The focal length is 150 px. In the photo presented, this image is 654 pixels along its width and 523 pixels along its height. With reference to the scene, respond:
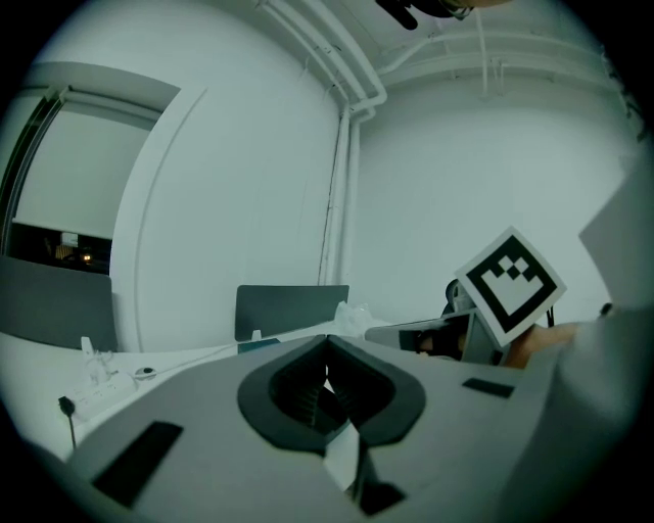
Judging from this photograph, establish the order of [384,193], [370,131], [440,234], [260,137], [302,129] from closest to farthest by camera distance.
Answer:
[260,137], [302,129], [440,234], [384,193], [370,131]

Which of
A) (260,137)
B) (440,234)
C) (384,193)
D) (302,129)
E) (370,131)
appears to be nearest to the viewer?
(260,137)

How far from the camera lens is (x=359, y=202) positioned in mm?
1329

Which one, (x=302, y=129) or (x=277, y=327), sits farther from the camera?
(x=302, y=129)

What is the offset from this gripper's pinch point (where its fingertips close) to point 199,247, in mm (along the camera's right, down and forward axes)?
(-513, -105, 395)

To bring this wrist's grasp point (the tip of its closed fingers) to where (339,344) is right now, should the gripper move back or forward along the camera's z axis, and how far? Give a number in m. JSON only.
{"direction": "back", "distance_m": 0.018}

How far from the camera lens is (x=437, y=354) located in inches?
3.83

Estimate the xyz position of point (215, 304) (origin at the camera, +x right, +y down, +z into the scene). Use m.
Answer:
(-0.478, 0.188, 0.557)

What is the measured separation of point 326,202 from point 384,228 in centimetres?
50.5

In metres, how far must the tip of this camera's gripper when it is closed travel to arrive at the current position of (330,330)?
0.861

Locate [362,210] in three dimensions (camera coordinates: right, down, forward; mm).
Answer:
(301, -440, 1305)

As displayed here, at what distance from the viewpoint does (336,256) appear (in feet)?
4.136

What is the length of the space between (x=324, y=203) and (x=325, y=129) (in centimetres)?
66.9

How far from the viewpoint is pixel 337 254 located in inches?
49.70

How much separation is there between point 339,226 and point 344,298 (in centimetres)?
58.0

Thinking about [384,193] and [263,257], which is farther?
[384,193]

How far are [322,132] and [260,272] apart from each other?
1.155 metres

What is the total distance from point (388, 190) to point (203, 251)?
134.3cm

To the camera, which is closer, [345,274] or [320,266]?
[320,266]

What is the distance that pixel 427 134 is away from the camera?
1033 mm

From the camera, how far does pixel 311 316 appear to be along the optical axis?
872mm

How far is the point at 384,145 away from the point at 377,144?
81 millimetres

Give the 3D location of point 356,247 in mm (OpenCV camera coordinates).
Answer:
(239, -112, 1297)

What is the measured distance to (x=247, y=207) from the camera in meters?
0.656

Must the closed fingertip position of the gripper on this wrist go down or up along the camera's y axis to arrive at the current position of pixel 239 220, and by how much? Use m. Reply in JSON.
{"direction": "up", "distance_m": 0.238}

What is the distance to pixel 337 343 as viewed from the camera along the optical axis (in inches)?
3.69

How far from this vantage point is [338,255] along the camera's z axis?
4.127 ft
